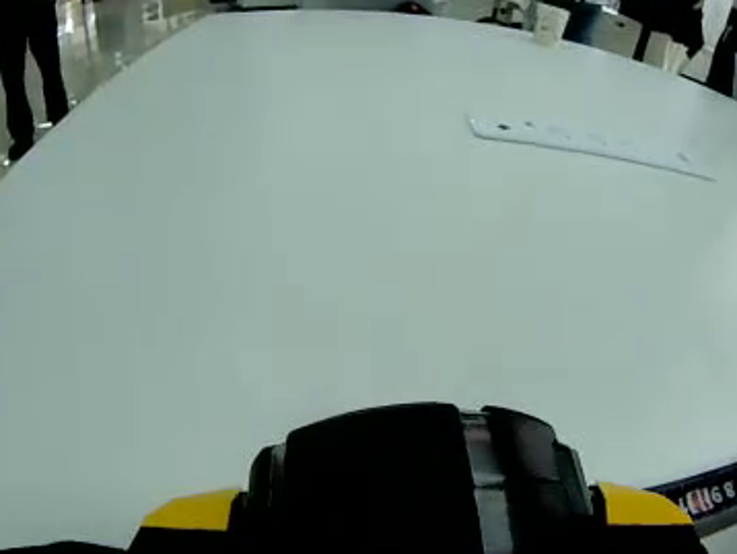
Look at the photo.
* **shallower of the tape measure at column 414, row 524 and the spot at pixel column 610, row 155:** tape measure at column 414, row 524
* **shallower of the spot at pixel column 188, row 79 and the spot at pixel column 235, row 167:** spot at pixel column 235, row 167
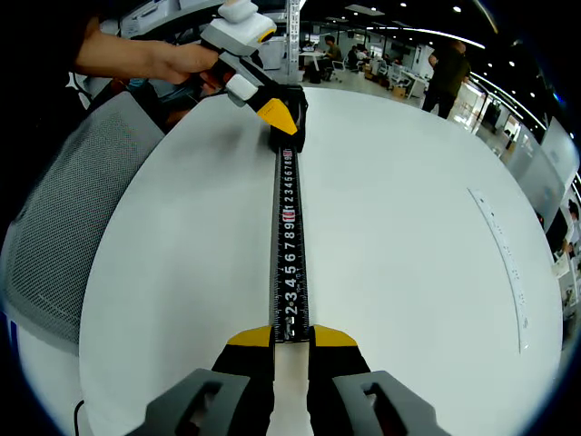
* **shallower of the spot at pixel column 414, row 352 and the spot at pixel column 444, row 244:** spot at pixel column 414, row 352
* **shallower of the spot at pixel column 344, row 175 and the spot at pixel column 393, row 144:** spot at pixel column 344, row 175
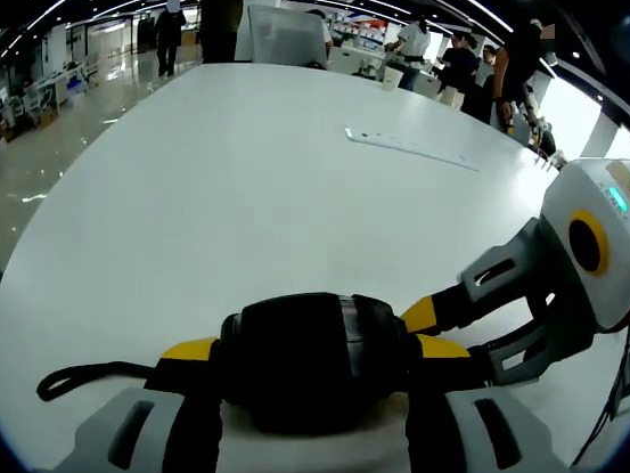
* **shallower of the tape measure at column 311, row 332 and the spot at pixel column 422, row 293:** tape measure at column 311, row 332
* **shallower of the spot at pixel column 389, row 247 and the spot at pixel column 354, row 109:** spot at pixel column 389, row 247
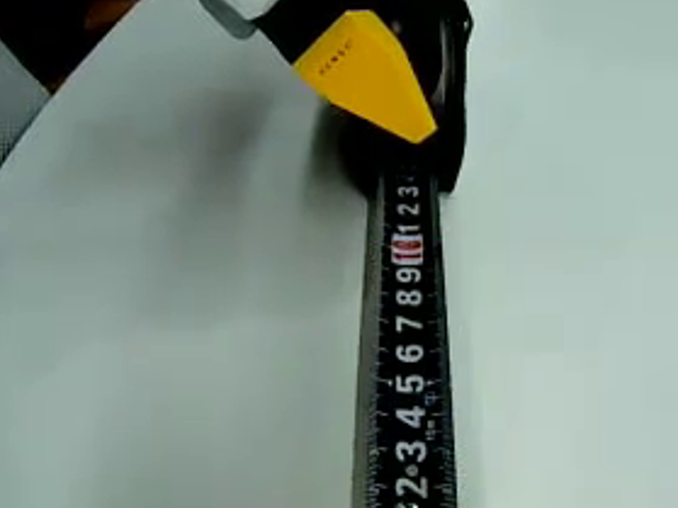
* **shallower of the spot at pixel column 183, row 239 and the spot at pixel column 603, row 373:** spot at pixel column 603, row 373
* **shallower of the spot at pixel column 346, row 71 and the spot at pixel column 472, row 463:** spot at pixel column 472, row 463
